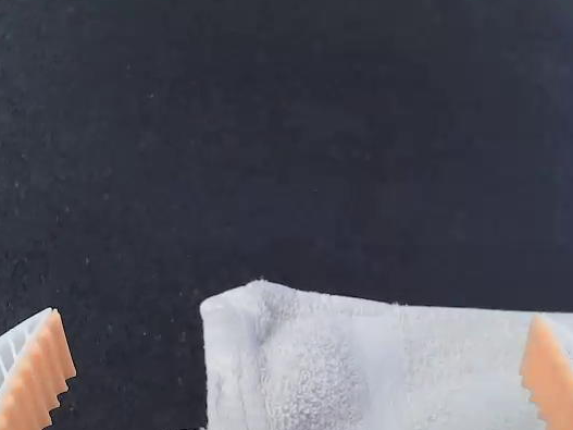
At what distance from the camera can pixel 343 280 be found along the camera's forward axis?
10.11 inches

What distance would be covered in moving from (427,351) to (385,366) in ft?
0.074

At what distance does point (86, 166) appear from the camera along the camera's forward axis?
246mm

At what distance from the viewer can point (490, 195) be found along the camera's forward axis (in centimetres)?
31.0

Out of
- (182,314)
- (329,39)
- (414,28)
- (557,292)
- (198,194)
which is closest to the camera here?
(182,314)

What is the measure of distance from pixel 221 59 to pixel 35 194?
12.0 cm

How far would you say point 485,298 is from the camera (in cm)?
27.5

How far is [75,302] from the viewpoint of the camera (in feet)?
0.711

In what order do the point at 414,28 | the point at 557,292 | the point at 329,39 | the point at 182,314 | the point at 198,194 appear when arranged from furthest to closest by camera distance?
the point at 414,28 → the point at 329,39 → the point at 557,292 → the point at 198,194 → the point at 182,314

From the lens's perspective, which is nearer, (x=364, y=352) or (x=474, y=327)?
(x=364, y=352)

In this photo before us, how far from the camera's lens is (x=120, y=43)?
284 mm

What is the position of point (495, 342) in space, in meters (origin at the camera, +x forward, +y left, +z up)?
(0.259, -0.097, -0.059)

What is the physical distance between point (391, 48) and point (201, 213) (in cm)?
16.7

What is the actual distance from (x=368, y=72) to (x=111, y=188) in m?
0.160

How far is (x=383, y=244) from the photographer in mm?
272

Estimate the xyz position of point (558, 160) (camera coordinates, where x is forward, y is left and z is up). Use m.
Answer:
(0.346, -0.172, 0.036)

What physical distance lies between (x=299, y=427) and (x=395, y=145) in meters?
0.155

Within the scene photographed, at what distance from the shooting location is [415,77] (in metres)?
0.336

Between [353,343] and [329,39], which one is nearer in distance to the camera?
[353,343]

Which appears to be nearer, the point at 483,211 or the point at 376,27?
the point at 483,211

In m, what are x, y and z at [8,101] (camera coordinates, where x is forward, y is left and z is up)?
(0.249, 0.131, 0.054)

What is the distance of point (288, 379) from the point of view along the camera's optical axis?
0.739ft

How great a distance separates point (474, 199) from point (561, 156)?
0.313 ft
